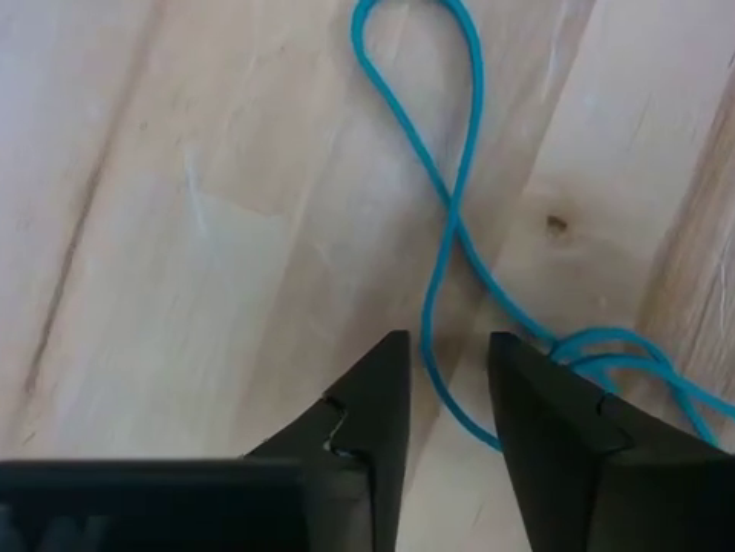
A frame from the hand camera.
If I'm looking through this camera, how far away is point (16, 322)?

~12.6 cm

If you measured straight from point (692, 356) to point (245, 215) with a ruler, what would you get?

~10.2 cm

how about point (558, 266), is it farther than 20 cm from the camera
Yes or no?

no

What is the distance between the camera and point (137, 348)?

~12.1 cm

